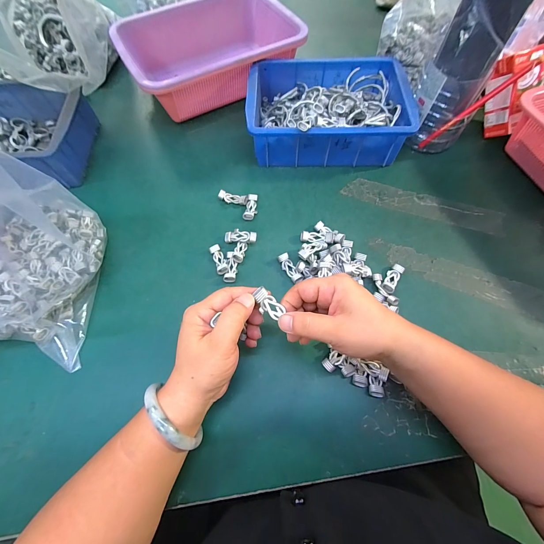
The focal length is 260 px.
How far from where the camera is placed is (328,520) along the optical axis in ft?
0.62

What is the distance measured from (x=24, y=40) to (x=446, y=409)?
864 millimetres

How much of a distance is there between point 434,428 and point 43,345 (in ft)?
1.47

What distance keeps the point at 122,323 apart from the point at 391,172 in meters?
0.45

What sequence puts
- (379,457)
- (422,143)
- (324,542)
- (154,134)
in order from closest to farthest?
1. (324,542)
2. (379,457)
3. (422,143)
4. (154,134)

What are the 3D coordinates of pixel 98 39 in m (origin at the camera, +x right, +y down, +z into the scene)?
(-0.322, -0.431, 0.482)

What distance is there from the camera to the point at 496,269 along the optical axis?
1.122 feet

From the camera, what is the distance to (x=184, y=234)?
1.234ft

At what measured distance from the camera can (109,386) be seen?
0.30 m

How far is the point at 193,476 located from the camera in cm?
25.7

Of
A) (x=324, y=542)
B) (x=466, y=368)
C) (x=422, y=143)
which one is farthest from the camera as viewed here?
(x=422, y=143)

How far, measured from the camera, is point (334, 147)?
39.4 cm

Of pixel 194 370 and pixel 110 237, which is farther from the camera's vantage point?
pixel 110 237

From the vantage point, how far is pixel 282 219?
386 mm

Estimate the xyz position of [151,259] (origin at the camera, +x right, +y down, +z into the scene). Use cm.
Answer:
(-16.8, -1.7, 36.1)

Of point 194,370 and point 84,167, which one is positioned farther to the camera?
point 84,167

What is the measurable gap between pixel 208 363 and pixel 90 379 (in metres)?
0.18

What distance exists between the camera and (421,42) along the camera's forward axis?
0.41 metres

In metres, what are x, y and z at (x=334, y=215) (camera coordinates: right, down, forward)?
(0.094, -0.084, 0.387)

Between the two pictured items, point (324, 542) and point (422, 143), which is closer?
point (324, 542)

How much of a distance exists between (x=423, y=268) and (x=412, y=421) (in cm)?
18.6

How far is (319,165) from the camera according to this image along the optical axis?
0.42 m

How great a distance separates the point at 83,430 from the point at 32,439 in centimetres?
5.0
